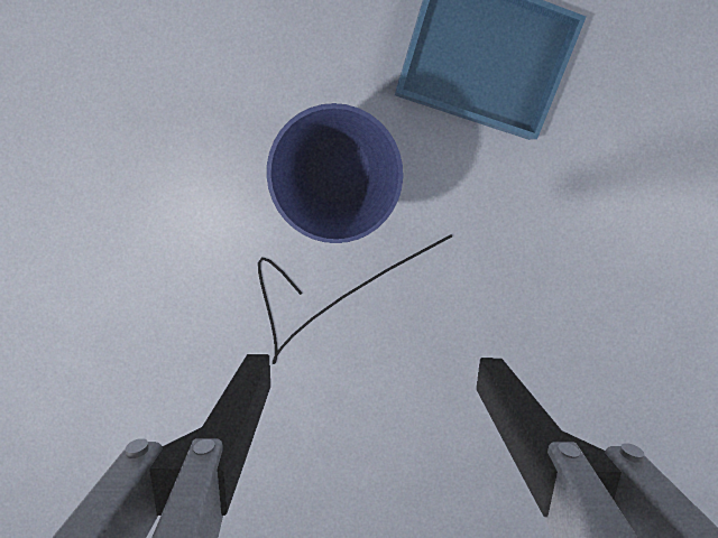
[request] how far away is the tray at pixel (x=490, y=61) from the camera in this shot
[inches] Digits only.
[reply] 13.3
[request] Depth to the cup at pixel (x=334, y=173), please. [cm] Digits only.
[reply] 35.8
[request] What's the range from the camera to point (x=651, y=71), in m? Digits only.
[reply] 0.347
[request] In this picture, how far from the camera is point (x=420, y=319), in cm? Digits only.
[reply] 40.7
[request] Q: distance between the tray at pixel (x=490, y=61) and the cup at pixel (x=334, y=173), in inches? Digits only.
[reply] 6.5
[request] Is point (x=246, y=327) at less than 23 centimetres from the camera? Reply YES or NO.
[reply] NO
